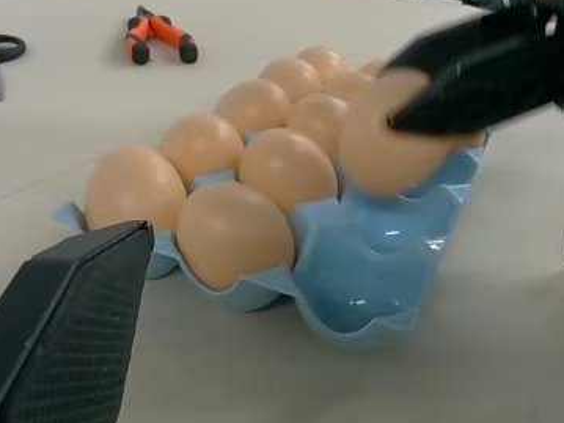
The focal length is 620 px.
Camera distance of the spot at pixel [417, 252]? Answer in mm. Looks like 230 mm.
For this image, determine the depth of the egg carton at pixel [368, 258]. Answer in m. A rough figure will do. The egg carton at pixel [368, 258] sits about 0.23 m away.
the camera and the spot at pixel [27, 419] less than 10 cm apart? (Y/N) Y
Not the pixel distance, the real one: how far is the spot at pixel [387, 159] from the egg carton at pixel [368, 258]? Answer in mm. Best guess: 41 mm.
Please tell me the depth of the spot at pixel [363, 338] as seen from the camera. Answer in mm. It's roughly 193 mm from the lens.
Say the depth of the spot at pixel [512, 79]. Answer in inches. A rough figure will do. I'd say 8 in.
